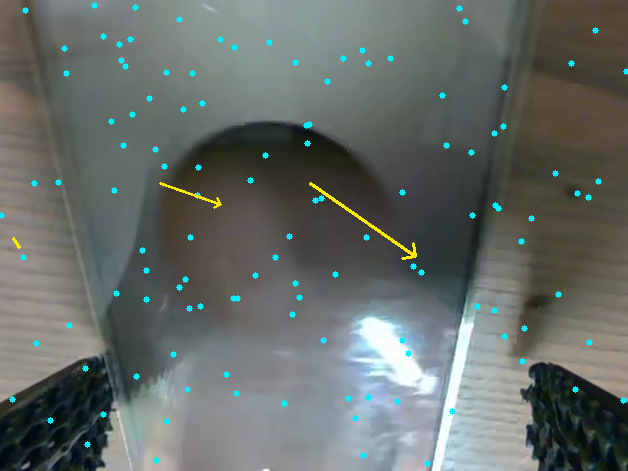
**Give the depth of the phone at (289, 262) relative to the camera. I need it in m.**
0.093 m

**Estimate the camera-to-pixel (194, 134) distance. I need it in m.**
0.082 m

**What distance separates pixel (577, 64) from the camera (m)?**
0.073 m

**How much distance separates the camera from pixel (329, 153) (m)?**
0.082 m

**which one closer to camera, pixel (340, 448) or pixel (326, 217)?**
Pixel (326, 217)

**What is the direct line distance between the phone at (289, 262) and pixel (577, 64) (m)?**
0.067 m

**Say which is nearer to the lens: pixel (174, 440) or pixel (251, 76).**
Pixel (251, 76)

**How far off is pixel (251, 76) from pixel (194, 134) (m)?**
0.016 m

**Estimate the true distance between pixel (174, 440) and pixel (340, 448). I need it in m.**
0.046 m

